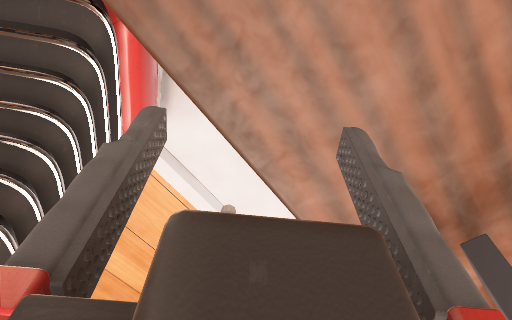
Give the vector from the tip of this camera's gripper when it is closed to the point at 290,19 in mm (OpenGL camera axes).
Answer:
(32, 114, -156)

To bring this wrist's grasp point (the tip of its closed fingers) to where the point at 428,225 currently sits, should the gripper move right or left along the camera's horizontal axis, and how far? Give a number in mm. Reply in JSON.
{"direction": "right", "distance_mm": 52}

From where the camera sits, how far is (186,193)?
1399mm

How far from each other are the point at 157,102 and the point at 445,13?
89.6 cm

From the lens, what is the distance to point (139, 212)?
1.479 metres

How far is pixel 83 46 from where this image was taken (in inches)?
29.19

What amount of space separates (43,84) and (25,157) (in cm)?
17.0

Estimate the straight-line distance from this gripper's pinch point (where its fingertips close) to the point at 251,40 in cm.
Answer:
19.3

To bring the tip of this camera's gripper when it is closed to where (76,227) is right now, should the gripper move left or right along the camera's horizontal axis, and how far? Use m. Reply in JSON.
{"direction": "left", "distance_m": 0.044}

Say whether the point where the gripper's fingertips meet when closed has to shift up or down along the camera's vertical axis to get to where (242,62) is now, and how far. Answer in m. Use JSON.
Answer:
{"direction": "up", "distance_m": 0.081}

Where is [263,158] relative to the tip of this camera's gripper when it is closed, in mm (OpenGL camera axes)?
(9, -11, -239)

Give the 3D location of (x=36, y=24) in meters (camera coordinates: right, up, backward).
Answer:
(-0.459, 0.284, -0.751)

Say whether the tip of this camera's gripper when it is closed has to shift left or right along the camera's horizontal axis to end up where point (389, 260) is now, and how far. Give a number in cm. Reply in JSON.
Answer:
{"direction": "right", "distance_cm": 1.8}

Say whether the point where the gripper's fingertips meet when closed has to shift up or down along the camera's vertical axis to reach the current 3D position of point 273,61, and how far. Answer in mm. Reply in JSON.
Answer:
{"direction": "up", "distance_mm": 82}

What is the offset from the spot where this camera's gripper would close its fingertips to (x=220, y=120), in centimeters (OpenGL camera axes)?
(-3.7, 2.9, -21.1)

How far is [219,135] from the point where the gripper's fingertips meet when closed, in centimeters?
110.0

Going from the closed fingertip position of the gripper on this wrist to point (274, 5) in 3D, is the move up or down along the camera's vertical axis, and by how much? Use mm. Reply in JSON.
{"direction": "up", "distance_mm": 124}

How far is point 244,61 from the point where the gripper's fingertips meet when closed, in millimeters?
195

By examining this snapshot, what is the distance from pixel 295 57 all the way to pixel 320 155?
0.117 m

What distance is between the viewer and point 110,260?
1635mm
